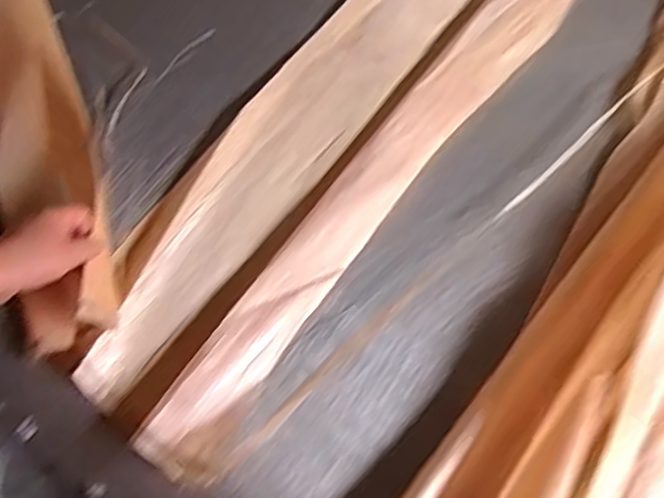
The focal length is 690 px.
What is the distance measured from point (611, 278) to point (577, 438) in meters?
0.198

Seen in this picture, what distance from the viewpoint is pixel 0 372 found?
599 mm

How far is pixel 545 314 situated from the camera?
0.717 meters

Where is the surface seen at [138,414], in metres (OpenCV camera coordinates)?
(-0.176, 0.150, 0.613)

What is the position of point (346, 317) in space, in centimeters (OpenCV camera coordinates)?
(1.2, 6.7, 68.4)

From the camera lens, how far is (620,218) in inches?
30.78

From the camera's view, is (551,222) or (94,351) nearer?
(94,351)

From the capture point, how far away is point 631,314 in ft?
2.229

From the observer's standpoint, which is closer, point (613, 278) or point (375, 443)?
point (375, 443)

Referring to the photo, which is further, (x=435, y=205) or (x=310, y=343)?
(x=435, y=205)

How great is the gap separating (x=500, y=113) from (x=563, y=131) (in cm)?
7.8

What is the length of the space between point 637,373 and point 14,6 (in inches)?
29.06

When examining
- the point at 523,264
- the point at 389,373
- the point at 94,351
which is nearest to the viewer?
the point at 94,351

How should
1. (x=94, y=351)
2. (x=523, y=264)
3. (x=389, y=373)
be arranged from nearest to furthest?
(x=94, y=351)
(x=389, y=373)
(x=523, y=264)

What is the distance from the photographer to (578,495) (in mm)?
587

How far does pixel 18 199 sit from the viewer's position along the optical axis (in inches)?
25.26

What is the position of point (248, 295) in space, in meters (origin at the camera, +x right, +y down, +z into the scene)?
(-0.081, 0.044, 0.655)

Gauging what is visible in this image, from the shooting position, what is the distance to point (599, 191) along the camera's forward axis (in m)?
0.795

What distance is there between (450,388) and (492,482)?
3.44 inches

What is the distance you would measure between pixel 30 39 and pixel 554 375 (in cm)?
63.6

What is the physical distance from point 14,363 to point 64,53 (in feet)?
1.098

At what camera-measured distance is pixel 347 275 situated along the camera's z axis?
2.292ft

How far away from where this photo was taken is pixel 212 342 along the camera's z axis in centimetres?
62.9
